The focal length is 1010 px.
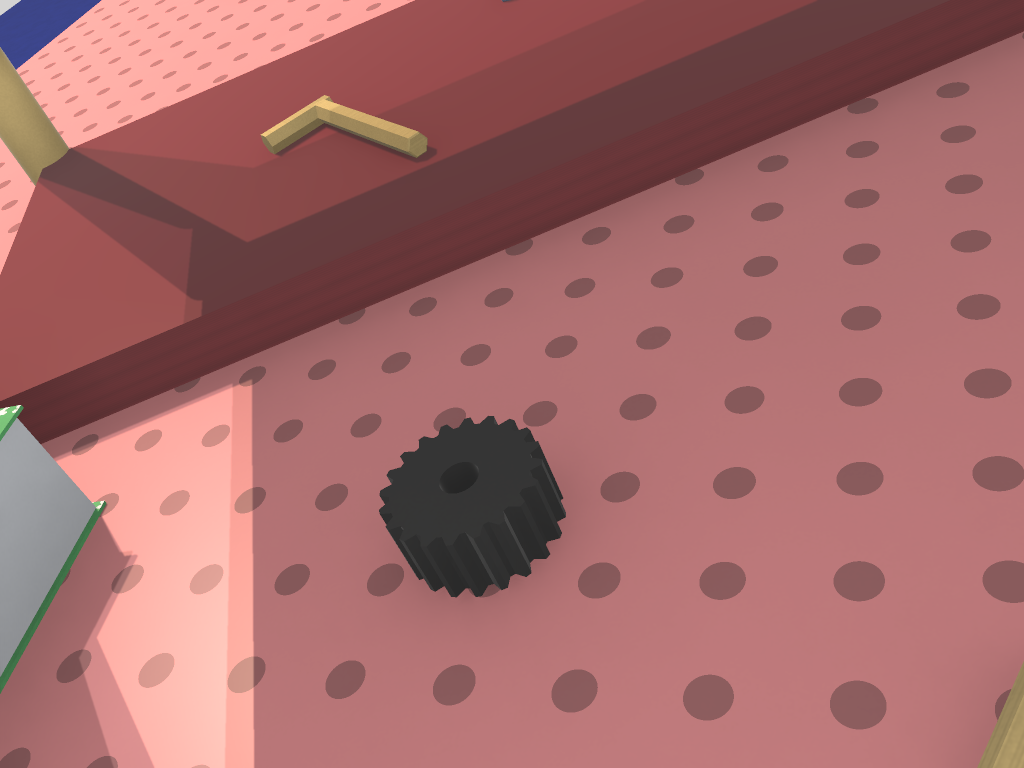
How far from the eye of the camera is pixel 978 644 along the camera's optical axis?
0.15 m

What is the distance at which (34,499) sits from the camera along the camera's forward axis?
0.23 m

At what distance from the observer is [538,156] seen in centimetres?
27.7

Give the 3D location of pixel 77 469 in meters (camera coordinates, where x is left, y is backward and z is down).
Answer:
(0.116, -0.270, 0.023)

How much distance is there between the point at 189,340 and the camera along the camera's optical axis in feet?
0.91

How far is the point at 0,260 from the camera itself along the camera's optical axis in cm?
40.2

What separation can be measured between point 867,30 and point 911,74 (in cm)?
1.9

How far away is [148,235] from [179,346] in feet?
0.22

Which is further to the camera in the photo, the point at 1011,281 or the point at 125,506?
the point at 125,506

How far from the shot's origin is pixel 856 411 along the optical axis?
0.19 metres

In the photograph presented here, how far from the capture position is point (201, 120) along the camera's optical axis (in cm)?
39.3

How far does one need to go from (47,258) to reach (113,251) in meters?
0.03

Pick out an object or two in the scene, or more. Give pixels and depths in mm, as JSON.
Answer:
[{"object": "hex key", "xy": [345, 123], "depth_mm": 328}]

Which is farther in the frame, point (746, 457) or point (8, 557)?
point (8, 557)

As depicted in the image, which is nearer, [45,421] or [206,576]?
[206,576]

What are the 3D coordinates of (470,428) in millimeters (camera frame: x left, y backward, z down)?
(8, -203, 9)

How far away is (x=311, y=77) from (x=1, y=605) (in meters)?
0.24

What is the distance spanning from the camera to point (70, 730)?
200mm
